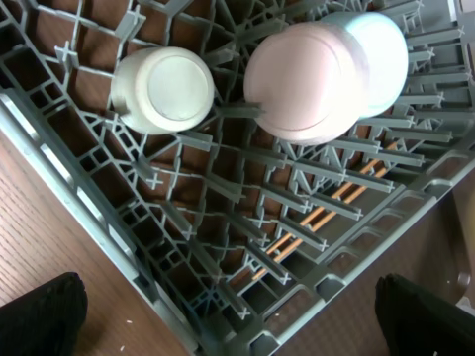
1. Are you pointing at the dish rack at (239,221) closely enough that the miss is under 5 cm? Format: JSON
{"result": false}
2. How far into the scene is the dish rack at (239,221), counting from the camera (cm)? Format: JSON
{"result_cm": 36.3}
